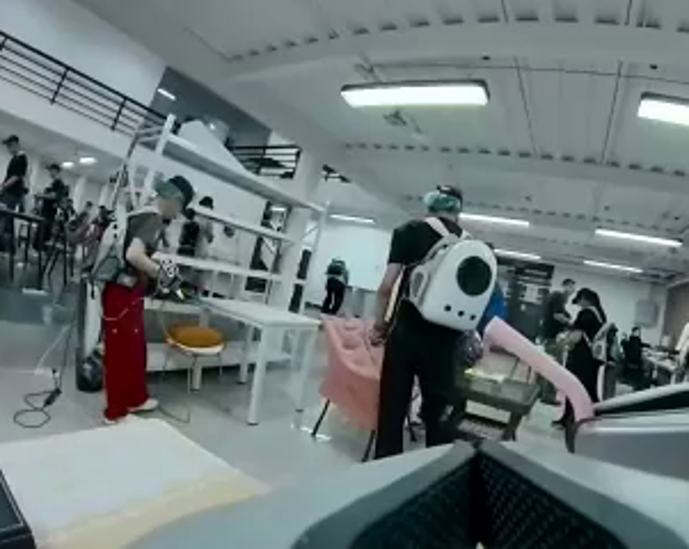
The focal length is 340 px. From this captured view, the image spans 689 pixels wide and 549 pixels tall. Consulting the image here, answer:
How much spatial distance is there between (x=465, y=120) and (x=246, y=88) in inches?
91.55

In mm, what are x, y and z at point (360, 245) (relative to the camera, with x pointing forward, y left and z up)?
(4821, -211, 393)

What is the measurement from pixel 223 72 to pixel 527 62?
2.80 meters

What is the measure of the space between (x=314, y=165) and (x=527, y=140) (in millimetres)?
2557

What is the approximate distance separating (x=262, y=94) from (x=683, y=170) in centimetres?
455.7

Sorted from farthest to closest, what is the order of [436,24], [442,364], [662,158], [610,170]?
[610,170]
[662,158]
[436,24]
[442,364]

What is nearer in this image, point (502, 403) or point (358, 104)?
point (502, 403)

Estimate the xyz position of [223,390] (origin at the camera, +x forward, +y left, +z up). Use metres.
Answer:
(2.908, 1.033, -0.936)

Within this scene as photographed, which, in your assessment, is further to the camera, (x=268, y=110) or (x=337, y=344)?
(x=268, y=110)

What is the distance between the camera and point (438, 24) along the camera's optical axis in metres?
1.97

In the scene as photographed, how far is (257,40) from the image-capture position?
2787mm

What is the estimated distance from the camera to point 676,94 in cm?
152.7

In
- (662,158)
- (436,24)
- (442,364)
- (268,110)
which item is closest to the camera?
(442,364)

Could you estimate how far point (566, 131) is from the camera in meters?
2.63

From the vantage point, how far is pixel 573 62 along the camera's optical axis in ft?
5.89

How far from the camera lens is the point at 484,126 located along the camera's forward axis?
3092mm

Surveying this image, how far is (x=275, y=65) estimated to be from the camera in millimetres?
2828

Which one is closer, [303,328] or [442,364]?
[442,364]

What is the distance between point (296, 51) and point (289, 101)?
1.13 meters

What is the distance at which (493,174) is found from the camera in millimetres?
3902

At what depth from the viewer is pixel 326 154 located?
14.602ft

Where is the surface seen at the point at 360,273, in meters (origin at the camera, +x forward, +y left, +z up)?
(4.777, -0.211, 0.016)

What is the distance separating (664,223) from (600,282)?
1234 mm
